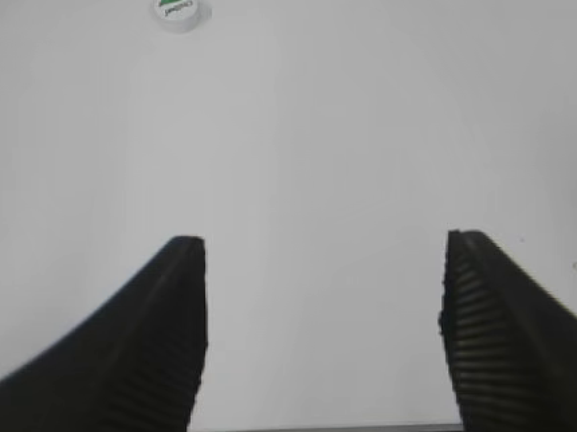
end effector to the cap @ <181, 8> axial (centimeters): 37.1
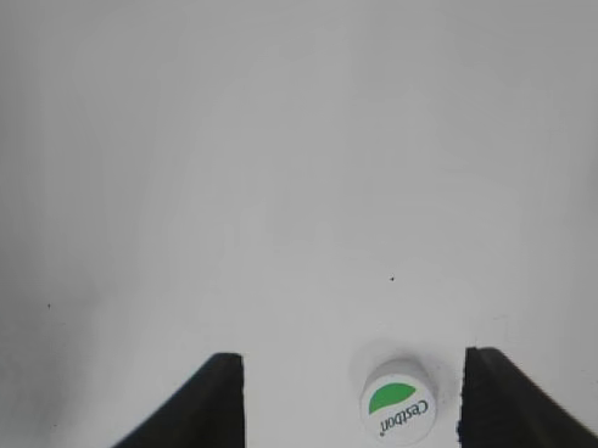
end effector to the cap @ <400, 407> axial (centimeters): 9.3
